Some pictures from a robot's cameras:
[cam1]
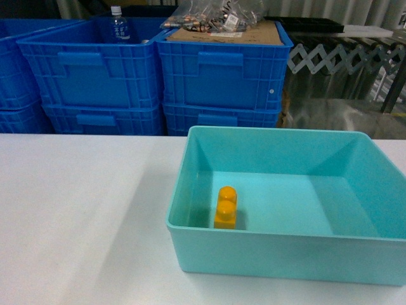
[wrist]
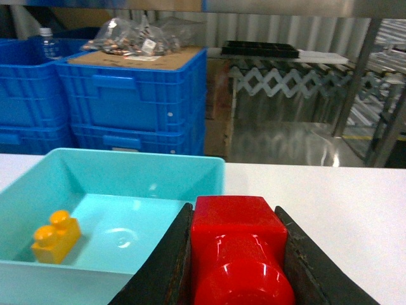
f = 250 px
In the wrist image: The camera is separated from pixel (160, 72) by 579 millimetres.
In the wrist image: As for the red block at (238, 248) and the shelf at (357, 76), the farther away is the shelf.
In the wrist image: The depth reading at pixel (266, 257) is 72 millimetres.
